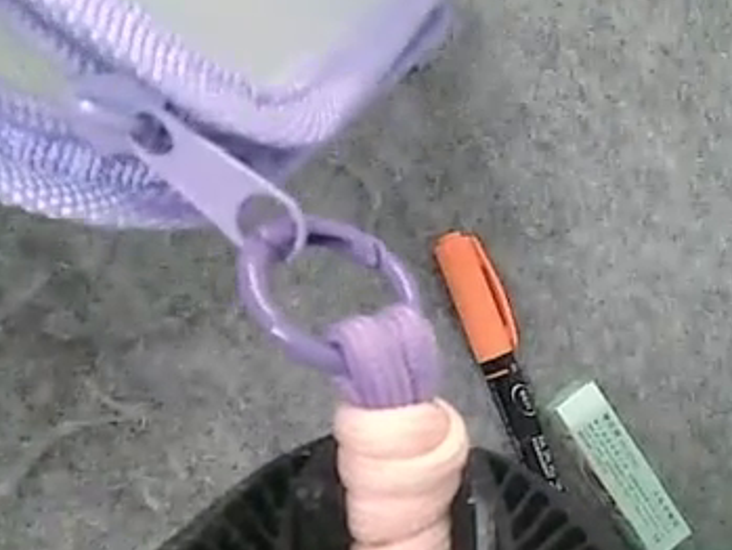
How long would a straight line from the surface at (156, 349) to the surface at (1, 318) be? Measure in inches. About 1.6 in.
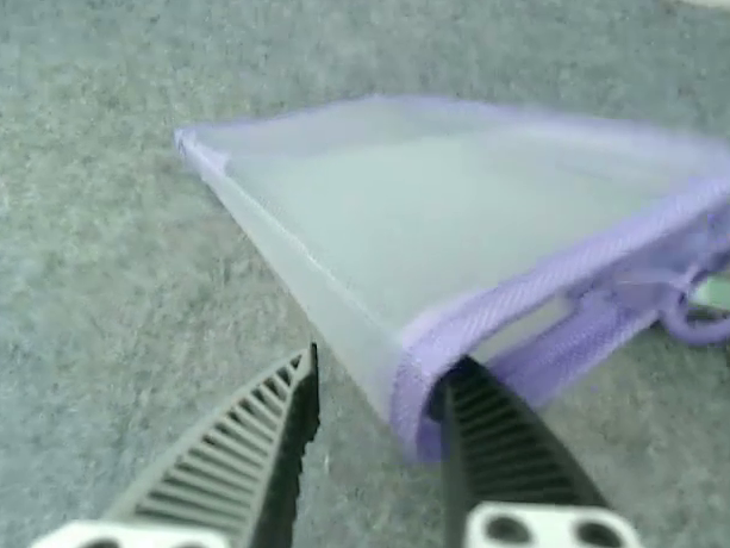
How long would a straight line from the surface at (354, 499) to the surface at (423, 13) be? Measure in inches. About 11.8 in.
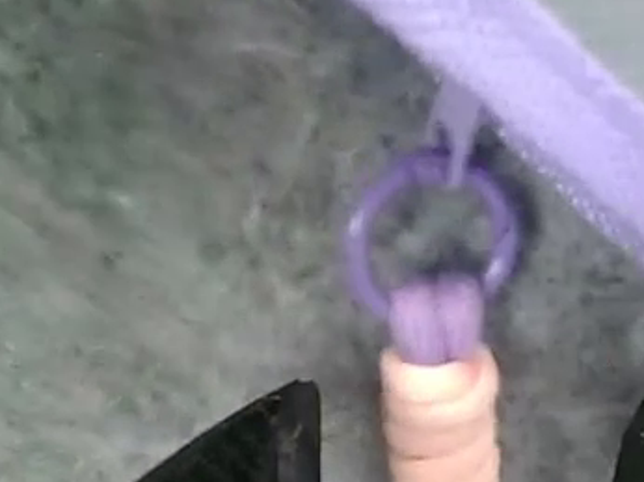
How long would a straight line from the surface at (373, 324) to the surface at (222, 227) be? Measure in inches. About 1.0 in.
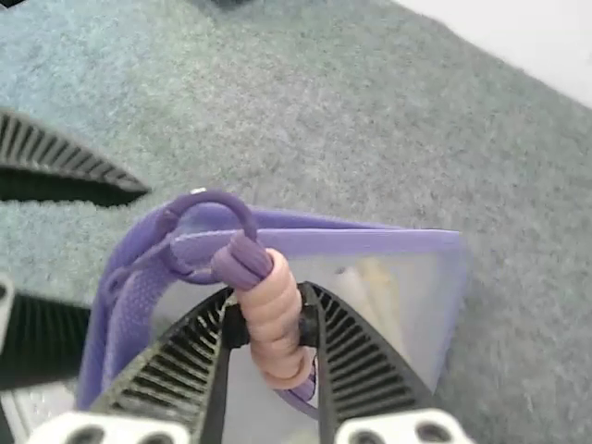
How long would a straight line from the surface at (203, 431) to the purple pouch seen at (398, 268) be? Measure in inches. About 10.3 in.
